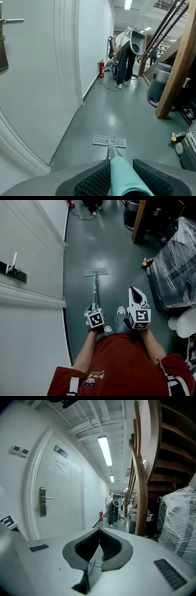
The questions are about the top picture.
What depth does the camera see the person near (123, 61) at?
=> 207.5 cm.
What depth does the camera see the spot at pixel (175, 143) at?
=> 91.0 cm.
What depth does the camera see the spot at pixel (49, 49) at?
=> 80.9 cm.
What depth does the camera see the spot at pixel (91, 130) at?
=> 125.6 cm.
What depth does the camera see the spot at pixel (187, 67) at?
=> 89.1 cm.
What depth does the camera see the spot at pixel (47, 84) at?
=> 86.4 cm.
